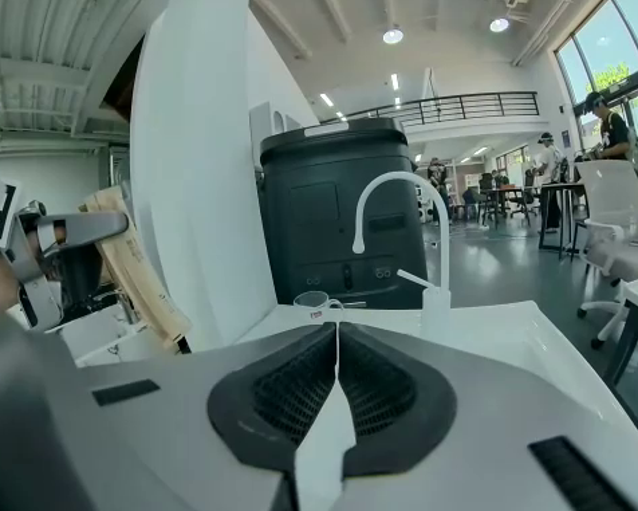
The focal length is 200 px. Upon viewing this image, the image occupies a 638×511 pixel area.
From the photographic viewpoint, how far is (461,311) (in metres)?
0.41

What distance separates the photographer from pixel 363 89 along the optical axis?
406.7 cm

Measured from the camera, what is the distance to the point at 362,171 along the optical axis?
56.4 cm

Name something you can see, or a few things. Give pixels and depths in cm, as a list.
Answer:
- cup (315, 301): 49.0 cm
- faucet (445, 247): 32.4 cm
- white counter (508, 334): 31.3 cm

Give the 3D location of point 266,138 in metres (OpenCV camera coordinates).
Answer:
(-0.169, -0.349, 0.546)

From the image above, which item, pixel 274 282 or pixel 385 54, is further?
pixel 385 54

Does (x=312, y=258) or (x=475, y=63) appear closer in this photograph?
(x=312, y=258)

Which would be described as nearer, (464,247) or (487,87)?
(464,247)

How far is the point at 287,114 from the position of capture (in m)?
1.92

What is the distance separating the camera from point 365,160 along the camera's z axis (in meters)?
0.56

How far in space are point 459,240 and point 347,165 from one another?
3.03 metres

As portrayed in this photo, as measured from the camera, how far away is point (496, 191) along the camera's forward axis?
303.4 cm

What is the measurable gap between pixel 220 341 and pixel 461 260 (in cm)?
264.4

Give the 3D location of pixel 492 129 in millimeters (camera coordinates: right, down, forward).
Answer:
(4194, -2918, 3253)

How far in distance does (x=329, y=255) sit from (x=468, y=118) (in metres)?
5.63

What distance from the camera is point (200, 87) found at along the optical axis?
14.36 inches

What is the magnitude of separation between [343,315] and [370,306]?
0.18 meters

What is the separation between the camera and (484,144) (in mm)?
3706
